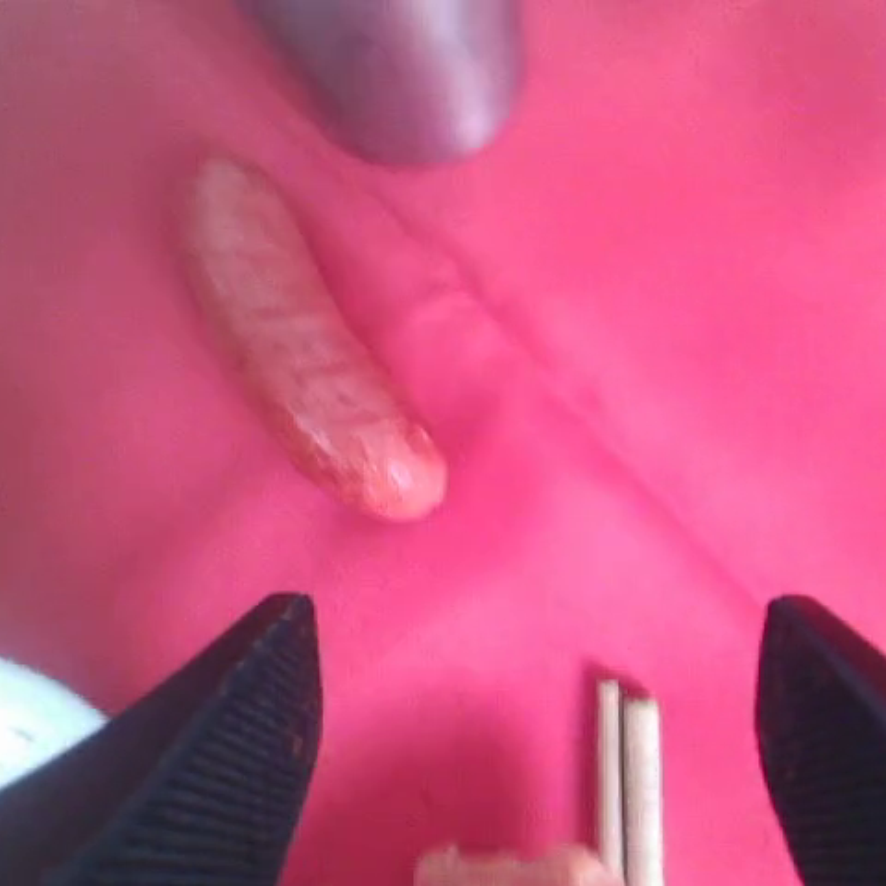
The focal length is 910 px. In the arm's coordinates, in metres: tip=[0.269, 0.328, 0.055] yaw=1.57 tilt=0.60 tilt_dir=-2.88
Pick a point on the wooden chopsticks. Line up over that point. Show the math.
Wooden chopsticks: pixel (624, 785)
Going straight down, the gripper lands at: (594, 645)
Offset right in the picture ≈ 0.007 m
Offset up in the picture ≈ -0.026 m
Picture right, in the arm's axes = (cos(yaw), sin(yaw)) = (cos(1.57), sin(1.57)) = (0.001, 1.000)
Picture up, in the arm's axes = (-sin(yaw), cos(yaw)) = (-1.000, 0.001)
Move = offset right × picture right + offset up × picture up = 0.007 × (0.001, 1.000) + (-0.026) × (-1.000, 0.001) = (0.026, 0.007) m
Goal = tip + move = (0.269, 0.328) + (0.026, 0.007) = (0.295, 0.335) m
Distance to move = √(0.026² + 0.007²) = 0.027 m
Lined up before the move (within 0.02 m)? 0.027 ≥ 0.02, so no
